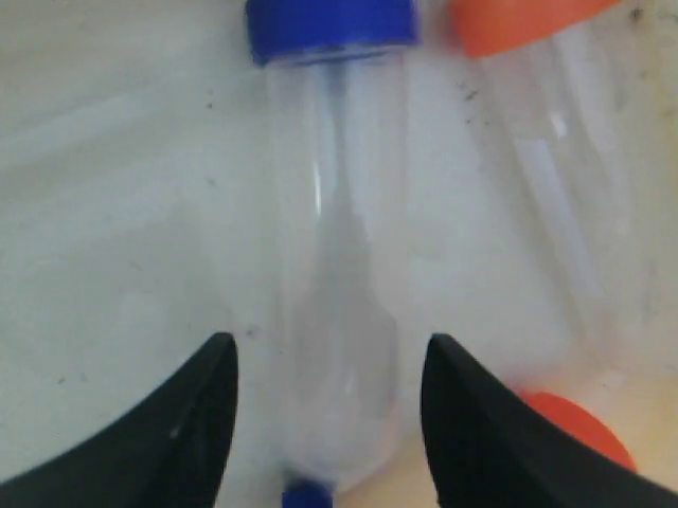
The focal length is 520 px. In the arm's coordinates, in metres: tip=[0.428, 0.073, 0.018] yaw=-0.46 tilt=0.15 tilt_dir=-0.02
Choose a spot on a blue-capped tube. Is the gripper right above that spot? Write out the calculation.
Blue-capped tube: pixel (334, 212)
Going straight down, the gripper lands at: (326, 336)
Gap right in the image ≈ 0.001 m
Gap up in the image ≈ 0.033 m
Image right, in the arm's axes = (cos(yaw), sin(yaw)) = (cos(-0.46), sin(-0.46)) = (0.896, -0.444)
Image up, in the arm's axes = (-sin(yaw), cos(yaw)) = (0.444, 0.896)
Move = gap right * image right + gap up * image up = 0.001 * (0.896, -0.444) + 0.033 * (0.444, 0.896) = (0.016, 0.029) m
New position = tip + move = (0.428, 0.073) + (0.016, 0.029) = (0.444, 0.102) m
Length of the move = sqrt(0.016^2 + 0.029^2) = 0.033 m
Lined up (within 0.02 m)? 0.033 >= 0.02, so no
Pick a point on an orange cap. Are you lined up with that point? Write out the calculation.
Orange cap: pixel (507, 20)
Going straight down, the gripper lands at: (326, 336)
Gap right in the image ≈ 0.035 m
Gap up in the image ≈ 0.076 m
Image right, in the arm's axes = (cos(yaw), sin(yaw)) = (cos(-0.46), sin(-0.46)) = (0.896, -0.444)
Image up, in the arm's axes = (-sin(yaw), cos(yaw)) = (0.444, 0.896)
Move = gap right * image right + gap up * image up = 0.035 * (0.896, -0.444) + 0.076 * (0.444, 0.896) = (0.065, 0.053) m
New position = tip + move = (0.428, 0.073) + (0.065, 0.053) = (0.493, 0.126) m
Length of the move = sqrt(0.065^2 + 0.053^2) = 0.084 m
Lined up (within 0.02 m)? 0.084 >= 0.02, so no
